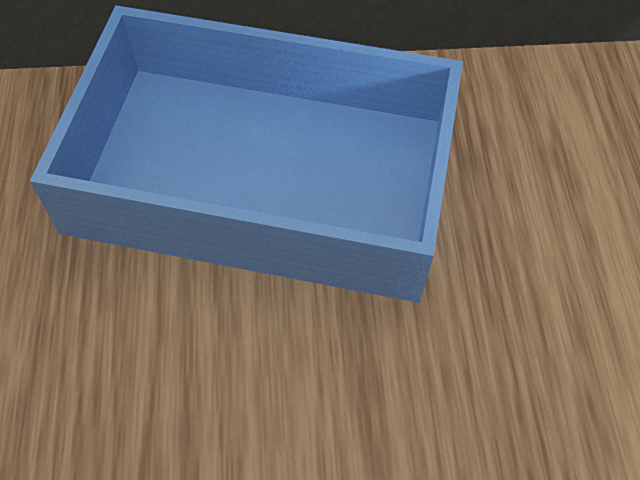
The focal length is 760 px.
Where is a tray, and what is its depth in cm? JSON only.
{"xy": [256, 151], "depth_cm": 26.6}
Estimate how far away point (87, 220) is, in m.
0.239
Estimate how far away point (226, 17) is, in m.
0.394
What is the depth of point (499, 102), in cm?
28.3
